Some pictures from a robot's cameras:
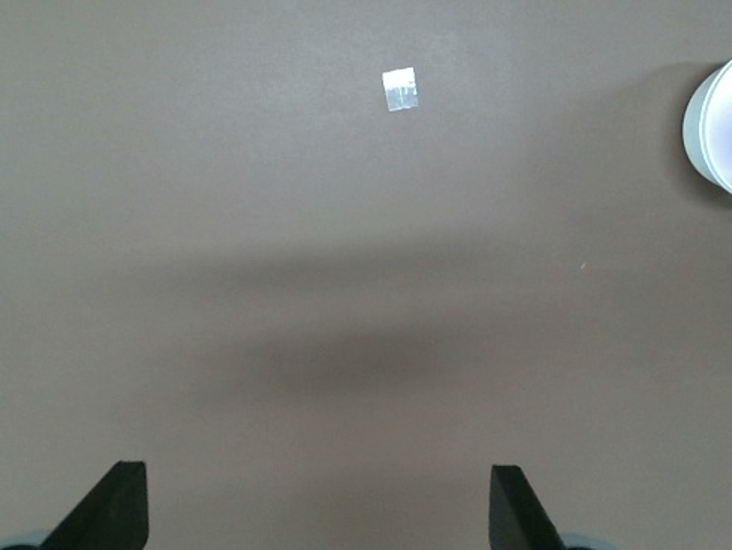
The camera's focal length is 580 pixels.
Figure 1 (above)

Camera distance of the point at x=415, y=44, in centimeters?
44.5cm
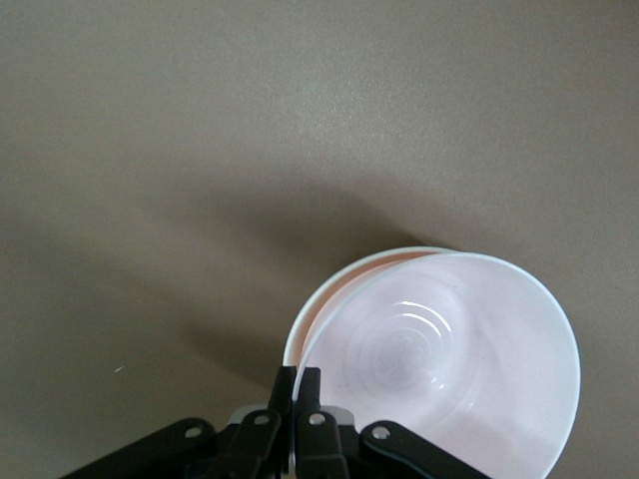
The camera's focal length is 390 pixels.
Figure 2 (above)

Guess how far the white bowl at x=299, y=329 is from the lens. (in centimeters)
18.9cm
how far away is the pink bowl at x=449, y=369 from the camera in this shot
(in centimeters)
19.7cm
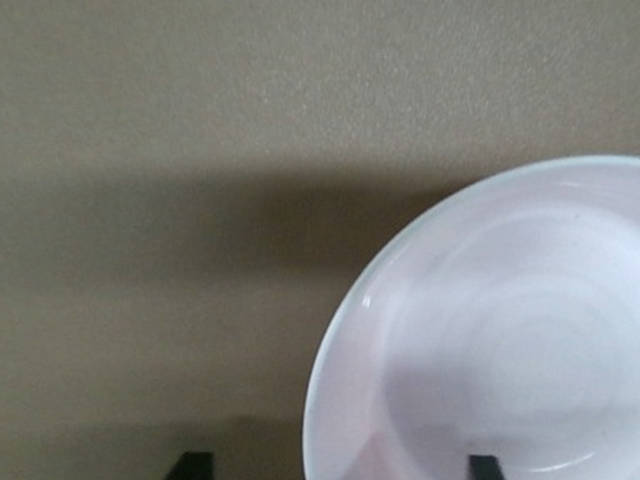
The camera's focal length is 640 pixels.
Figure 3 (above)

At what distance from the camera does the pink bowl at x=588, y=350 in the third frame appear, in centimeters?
16.9cm
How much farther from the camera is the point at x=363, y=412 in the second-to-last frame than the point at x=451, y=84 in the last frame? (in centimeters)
3.2cm
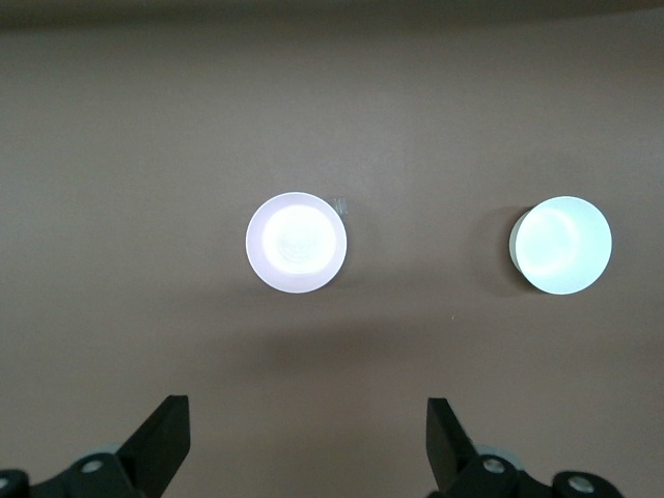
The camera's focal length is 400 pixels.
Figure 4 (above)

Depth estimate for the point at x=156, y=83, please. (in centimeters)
49.7cm
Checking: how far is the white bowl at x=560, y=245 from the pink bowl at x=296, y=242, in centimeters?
34.1cm
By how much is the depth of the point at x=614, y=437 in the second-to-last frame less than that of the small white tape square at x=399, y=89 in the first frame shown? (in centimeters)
27.9cm
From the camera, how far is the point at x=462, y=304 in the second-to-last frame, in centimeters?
17.1cm
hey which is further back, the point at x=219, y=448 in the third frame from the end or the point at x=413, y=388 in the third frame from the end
The point at x=413, y=388 in the third frame from the end
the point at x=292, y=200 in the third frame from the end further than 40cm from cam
No
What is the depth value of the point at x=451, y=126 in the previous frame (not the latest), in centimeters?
16.6cm
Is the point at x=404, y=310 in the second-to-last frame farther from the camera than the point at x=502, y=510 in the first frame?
Yes
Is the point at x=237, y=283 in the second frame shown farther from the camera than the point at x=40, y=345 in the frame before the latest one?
Yes
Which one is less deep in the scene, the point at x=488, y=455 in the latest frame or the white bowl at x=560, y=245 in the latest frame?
The point at x=488, y=455 in the latest frame
